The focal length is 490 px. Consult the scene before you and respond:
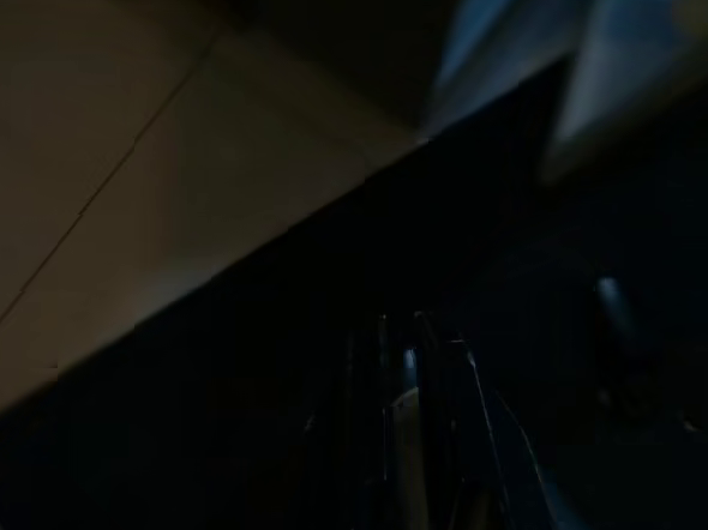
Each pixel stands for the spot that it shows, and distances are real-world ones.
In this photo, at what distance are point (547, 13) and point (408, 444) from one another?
82.1 centimetres

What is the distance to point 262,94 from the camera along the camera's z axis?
76.2 centimetres

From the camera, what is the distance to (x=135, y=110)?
2.509 feet

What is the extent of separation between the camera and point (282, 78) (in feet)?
2.50

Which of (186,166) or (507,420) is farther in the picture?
(186,166)

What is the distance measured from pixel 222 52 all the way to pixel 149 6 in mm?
141

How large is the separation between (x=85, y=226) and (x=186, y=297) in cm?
20.2

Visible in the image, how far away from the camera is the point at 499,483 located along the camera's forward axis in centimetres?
6.4

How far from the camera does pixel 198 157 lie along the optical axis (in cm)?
75.5

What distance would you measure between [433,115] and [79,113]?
1.824 feet

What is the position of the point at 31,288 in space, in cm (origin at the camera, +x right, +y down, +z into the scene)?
(-49.3, 3.6, 74.2)

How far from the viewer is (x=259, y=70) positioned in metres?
0.77

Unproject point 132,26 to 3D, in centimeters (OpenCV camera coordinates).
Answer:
(-35.2, -38.0, 77.4)

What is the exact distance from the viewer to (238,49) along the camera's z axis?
2.519ft

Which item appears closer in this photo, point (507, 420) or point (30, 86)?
point (507, 420)

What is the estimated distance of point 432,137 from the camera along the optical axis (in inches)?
27.97

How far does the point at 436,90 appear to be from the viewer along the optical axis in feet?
1.81

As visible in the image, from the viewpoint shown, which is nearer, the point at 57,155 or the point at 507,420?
the point at 507,420

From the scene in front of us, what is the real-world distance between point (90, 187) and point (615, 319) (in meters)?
0.79

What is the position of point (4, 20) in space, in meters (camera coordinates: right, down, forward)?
(-0.562, -0.393, 0.788)

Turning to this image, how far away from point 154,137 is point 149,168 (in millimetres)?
50
